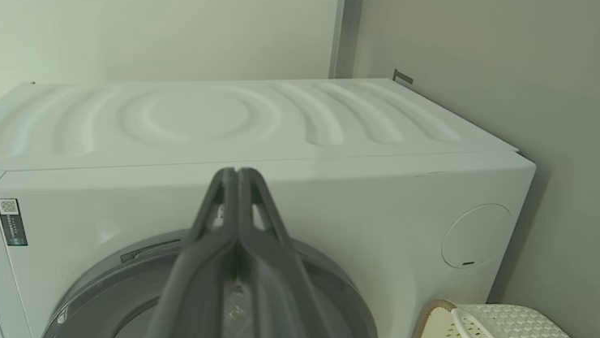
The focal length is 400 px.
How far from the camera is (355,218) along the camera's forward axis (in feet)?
1.773

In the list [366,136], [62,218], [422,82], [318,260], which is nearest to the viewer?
[62,218]

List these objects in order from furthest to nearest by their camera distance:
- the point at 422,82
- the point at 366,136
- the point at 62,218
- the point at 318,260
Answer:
the point at 422,82 → the point at 366,136 → the point at 318,260 → the point at 62,218

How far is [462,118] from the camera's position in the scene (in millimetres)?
767

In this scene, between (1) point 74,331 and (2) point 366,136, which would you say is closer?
(1) point 74,331

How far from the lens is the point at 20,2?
0.853 m

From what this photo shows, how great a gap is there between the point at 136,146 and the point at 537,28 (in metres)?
0.592

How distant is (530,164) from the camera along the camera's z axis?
60.1 centimetres

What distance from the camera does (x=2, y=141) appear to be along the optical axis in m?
0.497

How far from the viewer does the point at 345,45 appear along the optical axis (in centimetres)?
116.1

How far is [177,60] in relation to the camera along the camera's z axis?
1.027 meters

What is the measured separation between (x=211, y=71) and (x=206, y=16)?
141 millimetres

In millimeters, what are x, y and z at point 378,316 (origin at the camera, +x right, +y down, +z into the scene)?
(116, 223, 626)

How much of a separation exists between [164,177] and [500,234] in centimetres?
48.4

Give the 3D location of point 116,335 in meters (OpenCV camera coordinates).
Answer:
(-0.241, 0.222, 0.484)

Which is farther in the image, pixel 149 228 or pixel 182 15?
pixel 182 15

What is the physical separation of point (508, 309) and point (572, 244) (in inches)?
4.97

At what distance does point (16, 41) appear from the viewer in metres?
0.881

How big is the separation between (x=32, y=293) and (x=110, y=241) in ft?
0.431

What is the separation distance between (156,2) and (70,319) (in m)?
0.806

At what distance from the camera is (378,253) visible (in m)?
0.574

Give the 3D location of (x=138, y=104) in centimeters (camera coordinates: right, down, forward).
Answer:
(-29.8, -12.2, 69.5)
